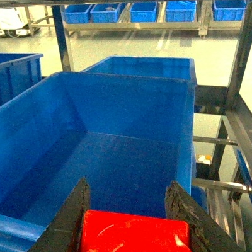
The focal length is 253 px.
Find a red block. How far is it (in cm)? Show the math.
Position in the image: (135, 246)
Endpoints: (80, 242), (190, 242)
Span in pixels = 190 − 80 = 110 px
Physical span ≈ 2.9 cm
Distance = focal length × physical span ÷ span in pixels = 253 × 2.9 ÷ 110 = 6.7 cm
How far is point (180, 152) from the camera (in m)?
0.33
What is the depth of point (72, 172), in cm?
54.2
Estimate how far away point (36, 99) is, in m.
0.52
